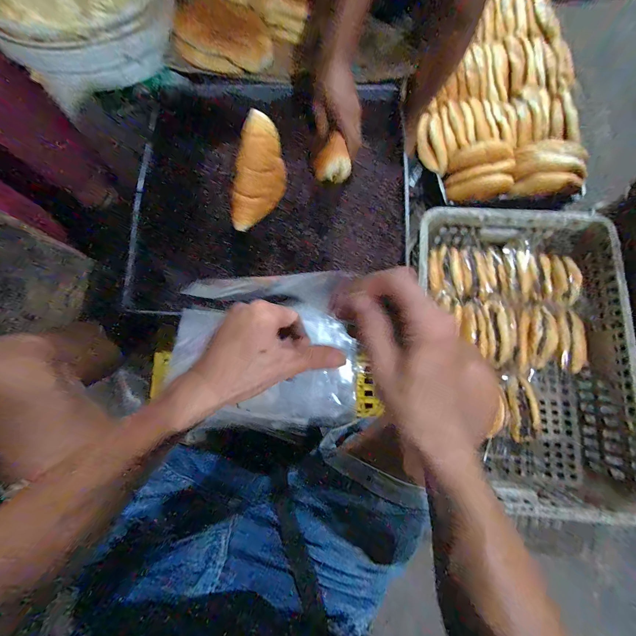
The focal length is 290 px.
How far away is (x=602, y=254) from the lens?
2.068 ft

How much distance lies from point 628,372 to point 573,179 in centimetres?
43.0

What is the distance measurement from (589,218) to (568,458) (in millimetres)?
528

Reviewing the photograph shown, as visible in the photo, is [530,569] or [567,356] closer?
[530,569]

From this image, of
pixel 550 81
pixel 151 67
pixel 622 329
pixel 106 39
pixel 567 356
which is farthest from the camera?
pixel 550 81

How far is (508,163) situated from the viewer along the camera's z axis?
27.39 inches

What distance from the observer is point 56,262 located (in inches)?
15.36

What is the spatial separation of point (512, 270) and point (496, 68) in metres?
0.544

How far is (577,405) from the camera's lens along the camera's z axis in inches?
25.63

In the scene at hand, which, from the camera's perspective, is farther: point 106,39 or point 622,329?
point 622,329

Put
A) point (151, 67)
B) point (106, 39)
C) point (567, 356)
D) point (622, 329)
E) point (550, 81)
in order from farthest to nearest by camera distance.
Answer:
point (550, 81), point (567, 356), point (622, 329), point (151, 67), point (106, 39)

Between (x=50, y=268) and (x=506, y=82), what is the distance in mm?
1074

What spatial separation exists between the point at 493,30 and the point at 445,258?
2.111 ft

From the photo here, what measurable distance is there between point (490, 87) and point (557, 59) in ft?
0.591

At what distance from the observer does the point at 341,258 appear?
1.758 feet

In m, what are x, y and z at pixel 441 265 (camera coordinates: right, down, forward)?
(0.294, -0.125, 0.695)

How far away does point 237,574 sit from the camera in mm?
223

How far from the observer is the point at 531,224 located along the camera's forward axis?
2.213ft

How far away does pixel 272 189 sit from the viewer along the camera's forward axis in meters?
0.440

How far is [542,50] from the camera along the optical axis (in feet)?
2.489

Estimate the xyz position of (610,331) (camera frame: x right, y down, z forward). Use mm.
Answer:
(627, 28, 627)

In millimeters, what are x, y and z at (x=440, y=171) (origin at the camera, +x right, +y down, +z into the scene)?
(310, -370, 739)

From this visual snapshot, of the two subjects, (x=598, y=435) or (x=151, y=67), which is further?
(x=598, y=435)
